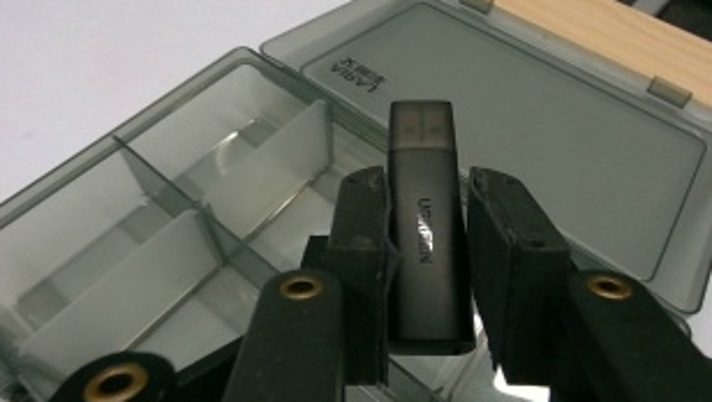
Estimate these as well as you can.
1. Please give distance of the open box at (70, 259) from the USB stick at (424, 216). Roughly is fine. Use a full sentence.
The open box at (70, 259) and the USB stick at (424, 216) sit about 0.17 m from each other.
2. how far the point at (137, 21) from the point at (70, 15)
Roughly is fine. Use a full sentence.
The point at (137, 21) and the point at (70, 15) are 0.04 m apart.
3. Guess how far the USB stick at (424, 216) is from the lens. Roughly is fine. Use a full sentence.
The estimated depth of the USB stick at (424, 216) from the camera is 0.09 m.
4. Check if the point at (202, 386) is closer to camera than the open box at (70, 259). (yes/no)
Yes
